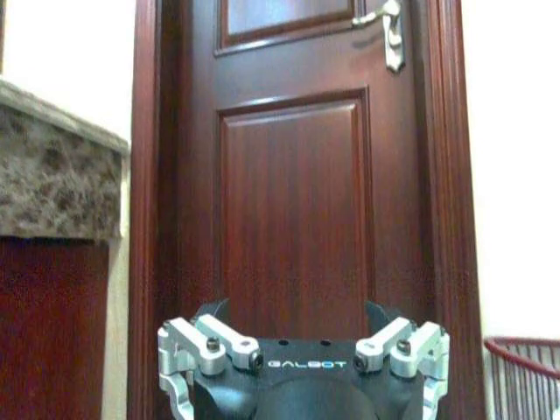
What is the true 3D distance from the point at <466, 198> to the point at <56, 262> (centimeters)? Reply in plain English. Answer: About 88.2 centimeters.
What is the true 3D distance from the point at <124, 51> to the point at <367, 182> (centimeters)? Reply in plain English. Answer: About 73.8 centimeters.
What is the true 3D distance from the point at <480, 17> to the point at <522, 53> (centimeters)? Reply in plain English. Answer: About 10.1 centimeters.
